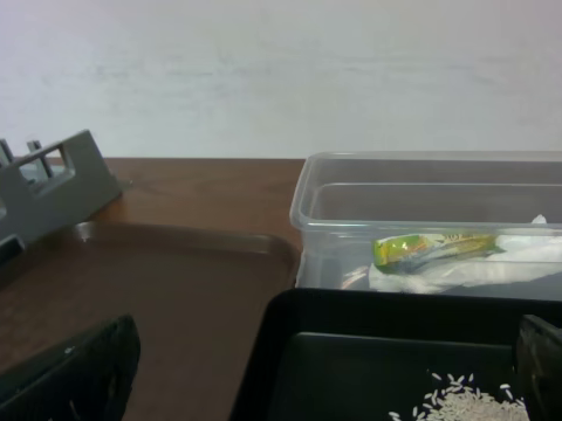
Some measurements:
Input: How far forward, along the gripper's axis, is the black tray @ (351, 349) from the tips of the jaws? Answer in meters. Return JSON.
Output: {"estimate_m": 0.151}
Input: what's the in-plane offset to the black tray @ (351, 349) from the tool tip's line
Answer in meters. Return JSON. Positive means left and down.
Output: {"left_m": -0.023, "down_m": 0.151}
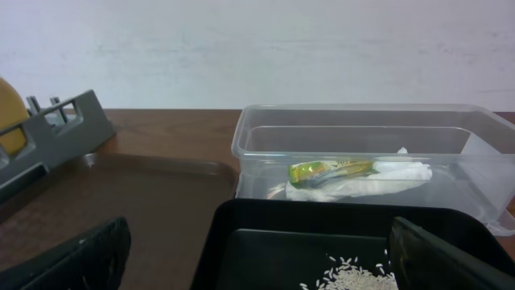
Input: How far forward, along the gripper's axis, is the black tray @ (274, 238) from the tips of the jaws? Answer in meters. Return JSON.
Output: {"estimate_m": 0.155}
